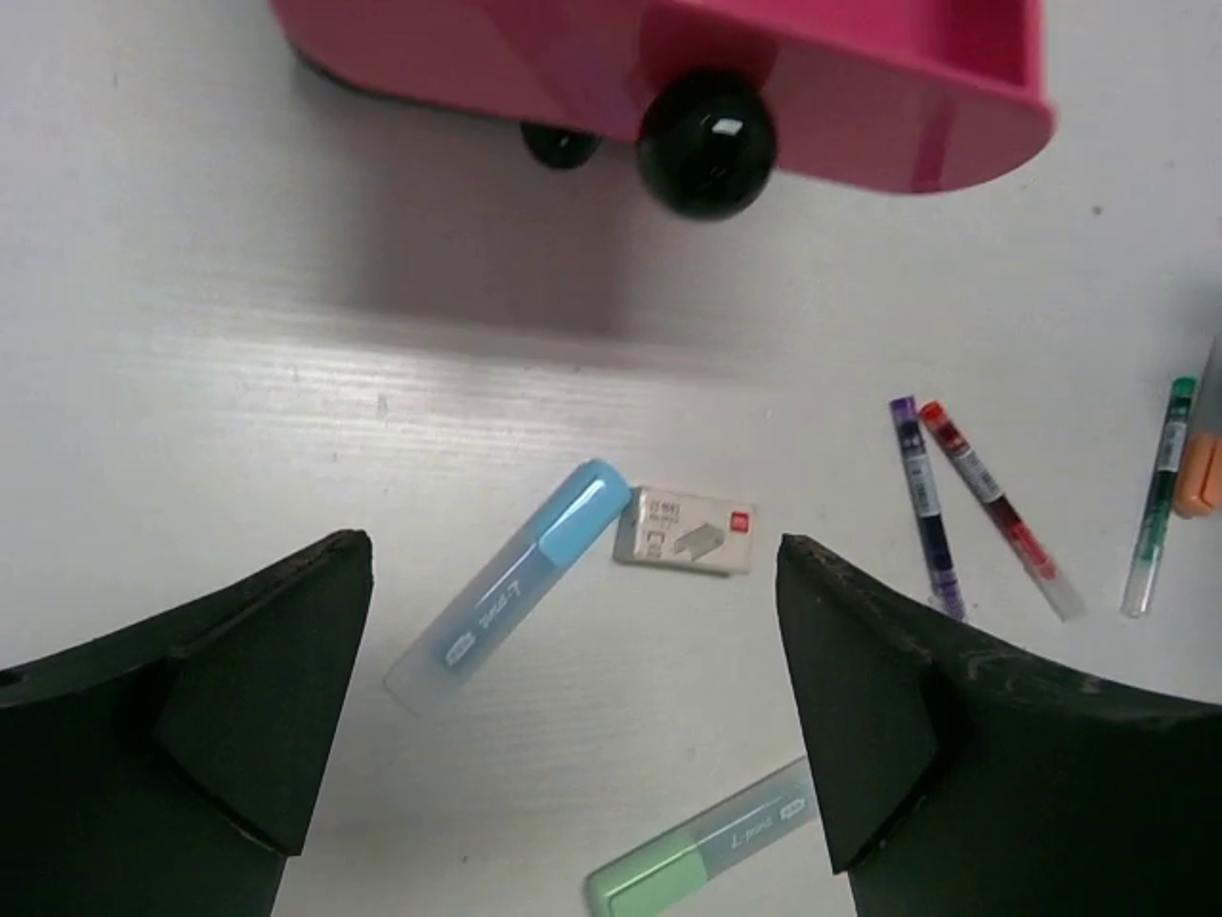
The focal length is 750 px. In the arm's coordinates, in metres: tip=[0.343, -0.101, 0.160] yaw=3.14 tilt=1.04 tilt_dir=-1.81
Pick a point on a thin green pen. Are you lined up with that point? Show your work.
Thin green pen: pixel (1148, 554)
Going straight down, the gripper lands at: (444, 549)
Error right in the image ≈ 0.384 m
Error up in the image ≈ -0.003 m
Image right, in the arm's axes = (cos(yaw), sin(yaw)) = (cos(3.14), sin(3.14)) = (-1.000, 0.002)
Image up, in the arm's axes = (-sin(yaw), cos(yaw)) = (-0.002, -1.000)
Move = error right * image right + error up * image up = 0.384 * (-1.000, 0.002) + (-0.003) * (-0.002, -1.000) = (-0.384, 0.004) m
New position = tip + move = (0.343, -0.101) + (-0.384, 0.004) = (-0.041, -0.097) m
Distance to move = sqrt((-0.384)^2 + 0.004^2) = 0.384 m
Lined up (within 0.02 m)? 0.384 >= 0.02, so no
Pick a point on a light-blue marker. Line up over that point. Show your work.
Light-blue marker: pixel (592, 497)
Going straight down, the gripper lands at: (444, 549)
Error right in the image ≈ 0.055 m
Error up in the image ≈ 0.020 m
Image right, in the arm's axes = (cos(yaw), sin(yaw)) = (cos(3.14), sin(3.14)) = (-1.000, 0.002)
Image up, in the arm's axes = (-sin(yaw), cos(yaw)) = (-0.002, -1.000)
Move = error right * image right + error up * image up = 0.055 * (-1.000, 0.002) + 0.020 * (-0.002, -1.000) = (-0.055, -0.020) m
New position = tip + move = (0.343, -0.101) + (-0.055, -0.020) = (0.288, -0.121) m
Distance to move = sqrt((-0.055)^2 + (-0.020)^2) = 0.059 m
Lined up before moving (within 0.02 m)? 0.059 >= 0.02, so no
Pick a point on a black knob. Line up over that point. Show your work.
Black knob: pixel (707, 148)
Going straight down, the gripper lands at: (444, 549)
Error right in the image ≈ 0.025 m
Error up in the image ≈ 0.082 m
Image right, in the arm's axes = (cos(yaw), sin(yaw)) = (cos(3.14), sin(3.14)) = (-1.000, 0.002)
Image up, in the arm's axes = (-sin(yaw), cos(yaw)) = (-0.002, -1.000)
Move = error right * image right + error up * image up = 0.025 * (-1.000, 0.002) + 0.082 * (-0.002, -1.000) = (-0.025, -0.082) m
New position = tip + move = (0.343, -0.101) + (-0.025, -0.082) = (0.318, -0.183) m
Distance to move = sqrt((-0.025)^2 + (-0.082)^2) = 0.086 m
Lined up before moving (within 0.02 m)? 0.086 >= 0.02, so no
